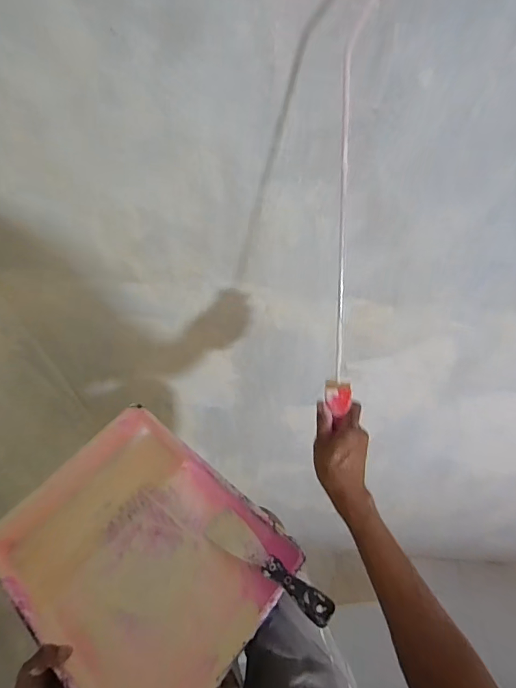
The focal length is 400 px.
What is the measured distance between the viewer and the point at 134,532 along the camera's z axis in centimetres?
58.2

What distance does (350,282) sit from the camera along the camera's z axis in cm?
64.5

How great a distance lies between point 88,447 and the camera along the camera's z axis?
0.637m

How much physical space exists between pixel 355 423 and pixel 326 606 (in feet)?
0.679

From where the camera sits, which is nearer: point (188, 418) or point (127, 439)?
point (127, 439)

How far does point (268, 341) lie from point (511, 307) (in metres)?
0.422

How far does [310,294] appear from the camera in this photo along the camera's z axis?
2.215 feet

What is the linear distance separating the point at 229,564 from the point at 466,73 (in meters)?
0.636

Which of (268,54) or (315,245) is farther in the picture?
(315,245)

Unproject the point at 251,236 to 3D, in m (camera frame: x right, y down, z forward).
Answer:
(-0.009, -0.157, 0.586)

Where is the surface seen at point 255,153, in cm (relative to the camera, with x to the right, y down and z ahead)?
(-0.4, -23.5, 49.5)

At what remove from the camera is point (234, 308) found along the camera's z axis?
71.4 centimetres

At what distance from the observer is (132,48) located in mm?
421

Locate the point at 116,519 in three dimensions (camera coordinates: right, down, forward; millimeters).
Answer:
(-214, 265, 605)

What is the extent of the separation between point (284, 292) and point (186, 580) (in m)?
0.447

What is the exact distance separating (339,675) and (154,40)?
0.737 m

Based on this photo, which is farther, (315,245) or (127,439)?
(127,439)

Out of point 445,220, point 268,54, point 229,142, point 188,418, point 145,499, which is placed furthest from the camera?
point 188,418

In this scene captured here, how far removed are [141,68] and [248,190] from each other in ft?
0.584

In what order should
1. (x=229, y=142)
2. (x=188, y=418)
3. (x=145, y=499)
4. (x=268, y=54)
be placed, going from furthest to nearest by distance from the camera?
1. (x=188, y=418)
2. (x=145, y=499)
3. (x=229, y=142)
4. (x=268, y=54)

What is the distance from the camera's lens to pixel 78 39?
1.368 ft

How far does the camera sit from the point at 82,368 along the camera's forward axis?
3.035 feet

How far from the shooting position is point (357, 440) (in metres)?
0.492
